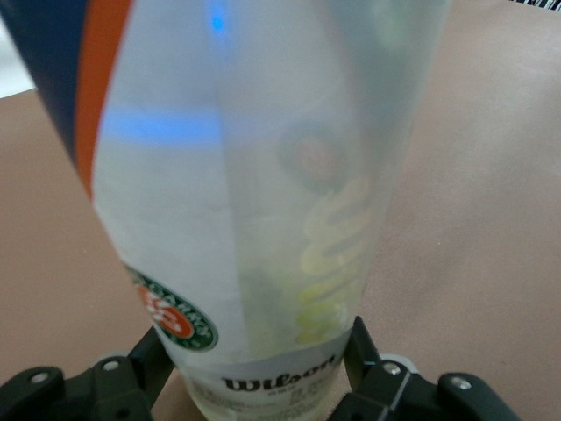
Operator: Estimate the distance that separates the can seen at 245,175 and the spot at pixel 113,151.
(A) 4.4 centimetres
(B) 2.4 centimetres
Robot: (B) 2.4 centimetres
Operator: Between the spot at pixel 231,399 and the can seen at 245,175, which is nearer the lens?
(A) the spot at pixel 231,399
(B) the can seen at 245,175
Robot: (B) the can seen at 245,175
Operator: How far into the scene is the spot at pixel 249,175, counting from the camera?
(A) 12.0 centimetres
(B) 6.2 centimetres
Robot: (B) 6.2 centimetres
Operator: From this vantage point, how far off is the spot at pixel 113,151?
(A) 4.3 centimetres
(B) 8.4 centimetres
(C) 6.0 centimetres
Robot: (C) 6.0 centimetres
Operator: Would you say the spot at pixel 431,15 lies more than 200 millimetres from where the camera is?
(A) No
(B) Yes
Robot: (A) No
